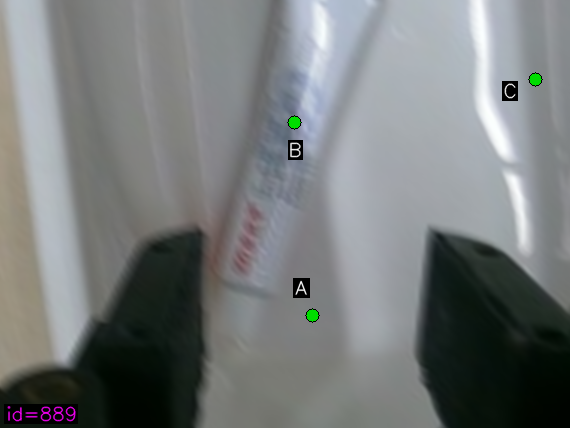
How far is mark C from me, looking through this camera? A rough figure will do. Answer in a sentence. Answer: It's 24 centimeters away.
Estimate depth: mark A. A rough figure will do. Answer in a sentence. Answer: Its depth is about 24 centimeters.
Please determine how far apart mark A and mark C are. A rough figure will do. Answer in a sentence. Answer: The distance is about 11 centimeters.
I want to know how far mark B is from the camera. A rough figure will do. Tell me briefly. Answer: Roughly 23 centimeters from the viewpoint.
